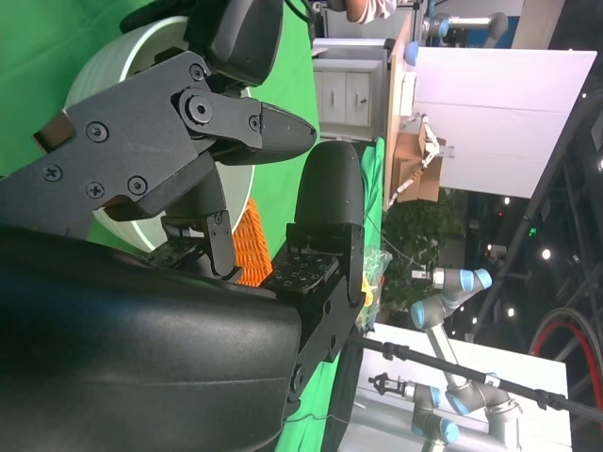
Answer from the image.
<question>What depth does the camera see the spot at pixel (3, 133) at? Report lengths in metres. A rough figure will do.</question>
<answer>It's roughly 0.27 metres from the lens.</answer>
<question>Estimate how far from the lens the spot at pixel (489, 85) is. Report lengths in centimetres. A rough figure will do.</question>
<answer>Somewhere near 241 centimetres.</answer>
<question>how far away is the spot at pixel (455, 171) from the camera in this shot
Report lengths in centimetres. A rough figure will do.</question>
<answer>Looks like 283 centimetres.</answer>
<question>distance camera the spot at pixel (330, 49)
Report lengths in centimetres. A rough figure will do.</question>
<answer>About 233 centimetres from the camera.</answer>
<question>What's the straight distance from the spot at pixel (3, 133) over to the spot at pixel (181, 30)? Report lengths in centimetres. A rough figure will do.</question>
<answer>I get 16 centimetres.</answer>
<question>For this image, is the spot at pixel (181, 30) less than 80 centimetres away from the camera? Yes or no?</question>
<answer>Yes.</answer>
